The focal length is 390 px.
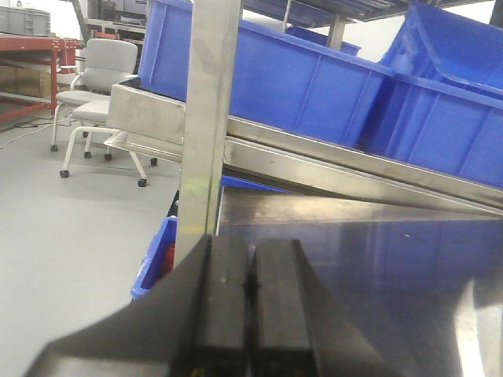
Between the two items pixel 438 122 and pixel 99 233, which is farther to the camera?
pixel 99 233

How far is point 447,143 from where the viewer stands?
681 mm

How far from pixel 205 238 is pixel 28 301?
2.139 meters

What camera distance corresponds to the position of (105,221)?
2.674m

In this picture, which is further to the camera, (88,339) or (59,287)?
(59,287)

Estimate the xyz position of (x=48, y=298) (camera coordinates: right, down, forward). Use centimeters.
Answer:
(-94.7, 62.0, 192.8)

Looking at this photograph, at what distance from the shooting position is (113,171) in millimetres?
3518

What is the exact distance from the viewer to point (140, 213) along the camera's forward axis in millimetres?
2852

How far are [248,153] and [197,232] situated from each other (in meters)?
0.198

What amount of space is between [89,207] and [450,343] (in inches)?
109.67

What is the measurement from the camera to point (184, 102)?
0.672 meters

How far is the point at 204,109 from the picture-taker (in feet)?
2.124

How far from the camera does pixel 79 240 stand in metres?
2.417

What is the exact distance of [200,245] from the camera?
0.356 ft

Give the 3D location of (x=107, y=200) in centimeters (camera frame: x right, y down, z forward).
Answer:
(-102.1, 21.6, 296.3)

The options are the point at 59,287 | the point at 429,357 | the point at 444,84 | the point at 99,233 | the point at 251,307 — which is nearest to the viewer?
the point at 251,307

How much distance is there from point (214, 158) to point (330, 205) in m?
0.209
